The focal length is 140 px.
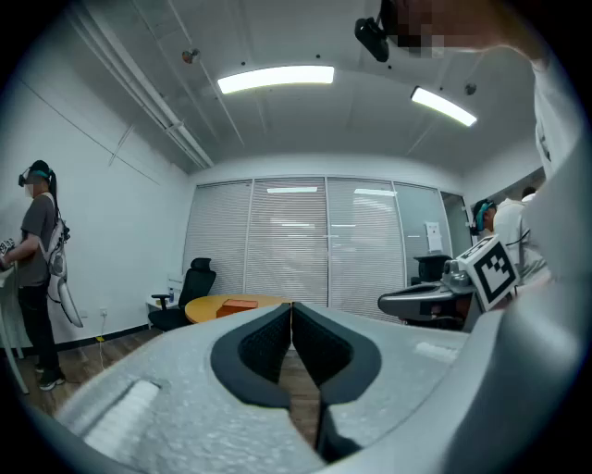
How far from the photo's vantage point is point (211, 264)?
1849 mm

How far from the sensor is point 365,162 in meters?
2.003

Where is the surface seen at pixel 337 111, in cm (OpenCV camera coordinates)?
(75.5, -220.6, 195.2)

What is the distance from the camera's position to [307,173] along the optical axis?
2020 millimetres

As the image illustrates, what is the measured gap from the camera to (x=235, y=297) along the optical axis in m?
1.352

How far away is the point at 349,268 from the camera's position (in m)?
1.715

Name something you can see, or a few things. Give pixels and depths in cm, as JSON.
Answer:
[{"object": "box", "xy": [238, 304], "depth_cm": 94.1}]

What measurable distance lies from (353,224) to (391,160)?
1467 mm

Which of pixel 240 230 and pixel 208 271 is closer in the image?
pixel 208 271

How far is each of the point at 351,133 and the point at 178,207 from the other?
339.3cm

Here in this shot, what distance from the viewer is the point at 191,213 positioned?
2.046 metres

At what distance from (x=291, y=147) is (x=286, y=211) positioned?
3.852 ft

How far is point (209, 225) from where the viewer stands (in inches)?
77.72

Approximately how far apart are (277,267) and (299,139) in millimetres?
2153

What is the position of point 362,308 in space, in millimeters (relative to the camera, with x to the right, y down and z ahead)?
(876, 961, 1592)

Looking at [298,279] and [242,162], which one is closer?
[298,279]

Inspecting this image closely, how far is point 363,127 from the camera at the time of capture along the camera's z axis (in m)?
2.135

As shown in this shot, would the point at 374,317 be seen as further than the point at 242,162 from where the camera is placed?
No
